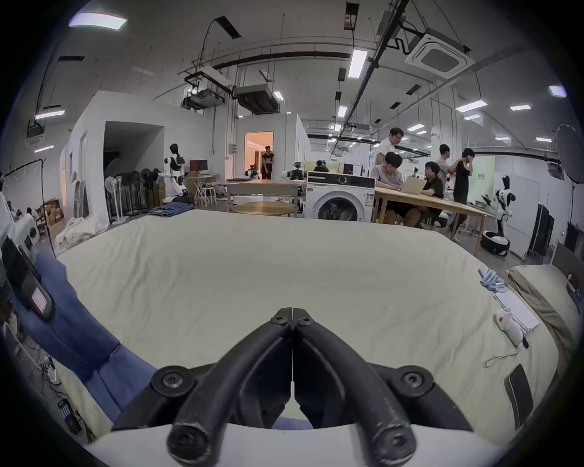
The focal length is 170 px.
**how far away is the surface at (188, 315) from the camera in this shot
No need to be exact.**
About 27 centimetres

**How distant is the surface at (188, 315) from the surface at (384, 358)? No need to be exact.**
About 36 centimetres

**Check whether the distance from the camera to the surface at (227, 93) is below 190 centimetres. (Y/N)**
N

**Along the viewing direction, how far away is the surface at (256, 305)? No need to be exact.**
About 33 centimetres

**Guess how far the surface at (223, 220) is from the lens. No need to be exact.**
About 89 centimetres

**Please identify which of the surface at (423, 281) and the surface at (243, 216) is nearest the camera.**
The surface at (423, 281)

